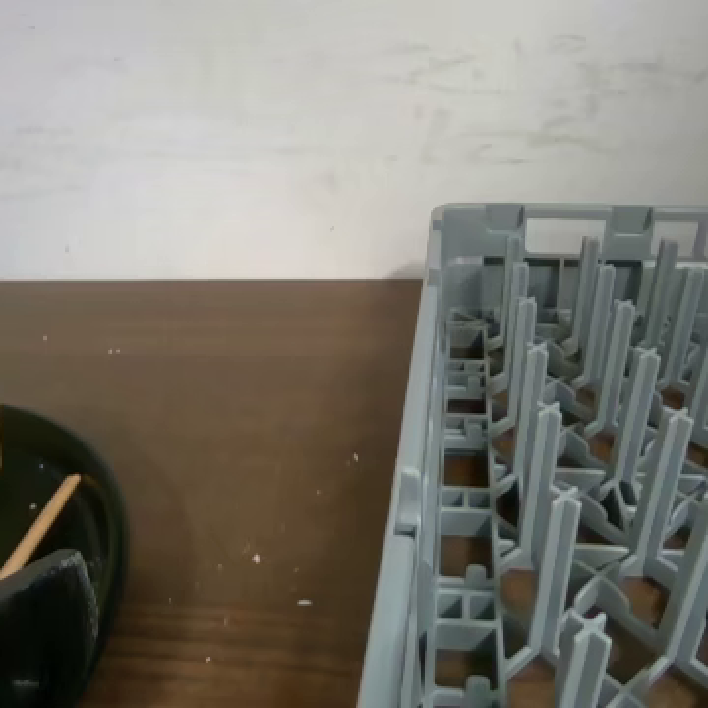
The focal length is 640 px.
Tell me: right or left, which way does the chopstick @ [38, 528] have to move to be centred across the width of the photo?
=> right
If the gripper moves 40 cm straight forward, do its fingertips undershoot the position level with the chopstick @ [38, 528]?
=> no
